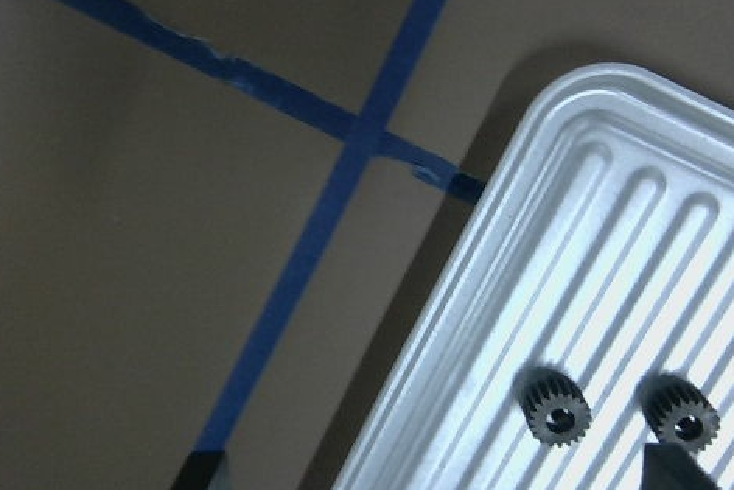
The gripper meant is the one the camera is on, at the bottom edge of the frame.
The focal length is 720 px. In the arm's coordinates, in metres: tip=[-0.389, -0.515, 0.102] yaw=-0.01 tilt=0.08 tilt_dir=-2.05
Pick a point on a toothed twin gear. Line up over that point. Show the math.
Toothed twin gear: pixel (555, 409)
Going straight down, the gripper lands at: (422, 334)
Gap right in the image ~ 0.046 m
Gap up in the image ~ -0.027 m
Image right, in the arm's axes = (cos(yaw), sin(yaw)) = (cos(-0.01), sin(-0.01)) = (1.000, -0.010)
Image up, in the arm's axes = (-sin(yaw), cos(yaw)) = (0.010, 1.000)
Move = gap right * image right + gap up * image up = 0.046 * (1.000, -0.010) + (-0.027) * (0.010, 1.000) = (0.046, -0.027) m
Goal = tip + move = (-0.389, -0.515) + (0.046, -0.027) = (-0.343, -0.542) m
Length of the move = sqrt(0.046**2 + (-0.027)**2) = 0.053 m
Lined up before moving (within 0.02 m)? 0.053 >= 0.02, so no
